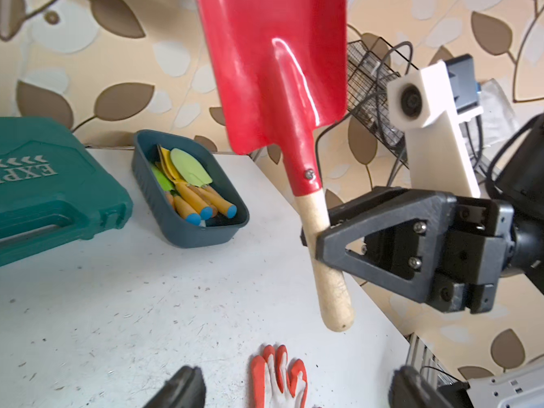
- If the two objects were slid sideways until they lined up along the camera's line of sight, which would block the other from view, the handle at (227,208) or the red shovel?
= the red shovel
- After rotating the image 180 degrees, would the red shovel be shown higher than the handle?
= no
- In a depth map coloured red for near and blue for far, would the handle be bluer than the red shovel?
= yes
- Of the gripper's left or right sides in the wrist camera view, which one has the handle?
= left
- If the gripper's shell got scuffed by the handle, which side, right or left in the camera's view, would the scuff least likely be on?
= right
